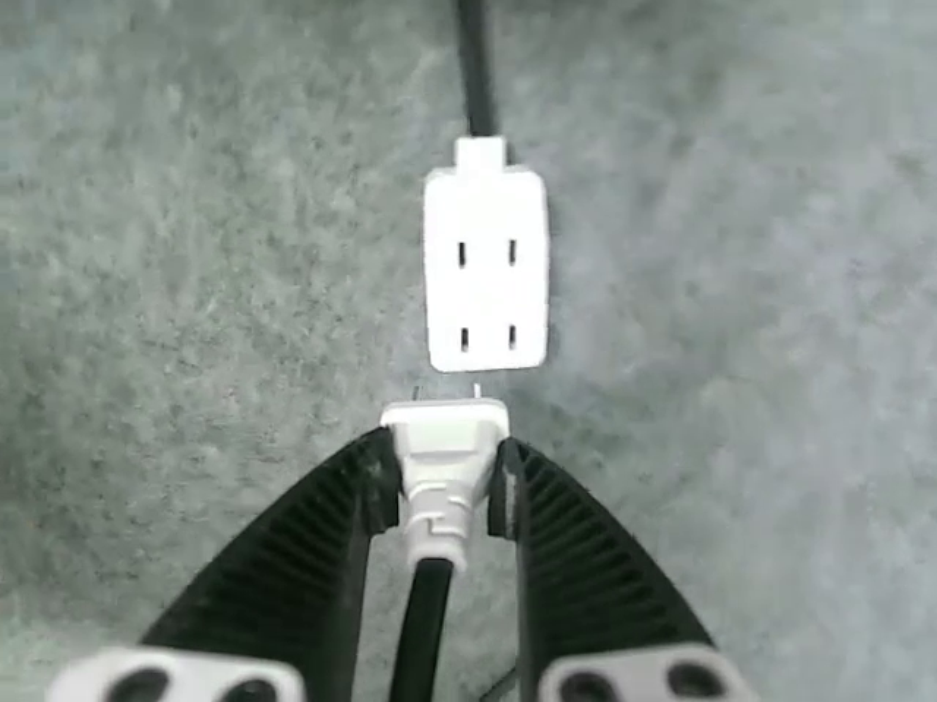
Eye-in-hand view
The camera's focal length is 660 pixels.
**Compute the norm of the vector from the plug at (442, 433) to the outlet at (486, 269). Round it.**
4 cm

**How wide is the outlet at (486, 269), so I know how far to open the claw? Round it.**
3 cm

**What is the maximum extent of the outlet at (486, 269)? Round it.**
5 cm

